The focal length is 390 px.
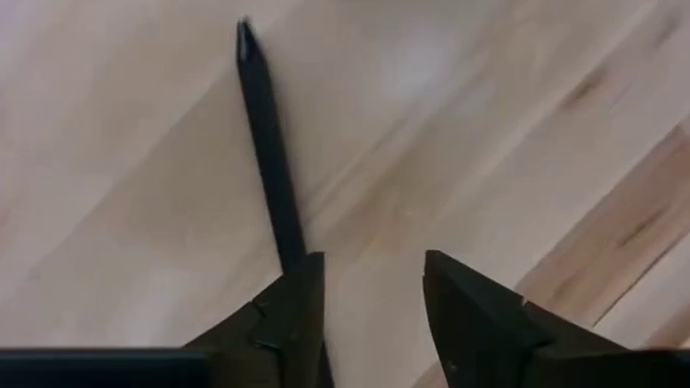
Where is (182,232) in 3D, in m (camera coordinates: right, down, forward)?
(-0.055, 0.013, 0.132)

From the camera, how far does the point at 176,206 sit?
130 mm

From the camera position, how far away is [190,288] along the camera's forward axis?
0.444 feet

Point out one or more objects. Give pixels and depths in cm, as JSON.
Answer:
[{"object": "black pen", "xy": [268, 136], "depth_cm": 13.1}]

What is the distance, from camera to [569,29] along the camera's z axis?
0.144 m

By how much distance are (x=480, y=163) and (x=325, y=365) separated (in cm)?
9.8

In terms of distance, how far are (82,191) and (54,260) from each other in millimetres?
25

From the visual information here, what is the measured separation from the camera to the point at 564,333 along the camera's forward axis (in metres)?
0.061

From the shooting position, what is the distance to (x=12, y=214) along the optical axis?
12.2 cm

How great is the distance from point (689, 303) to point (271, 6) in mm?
219

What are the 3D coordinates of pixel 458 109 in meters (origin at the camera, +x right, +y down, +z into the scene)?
(0.041, -0.030, 0.142)

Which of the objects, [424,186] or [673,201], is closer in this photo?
[424,186]

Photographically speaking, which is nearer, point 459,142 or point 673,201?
point 459,142

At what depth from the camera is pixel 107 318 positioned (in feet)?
0.434

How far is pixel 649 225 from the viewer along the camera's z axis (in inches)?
6.50

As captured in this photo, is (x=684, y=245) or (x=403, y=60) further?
(x=684, y=245)

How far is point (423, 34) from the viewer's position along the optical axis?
13.5 cm
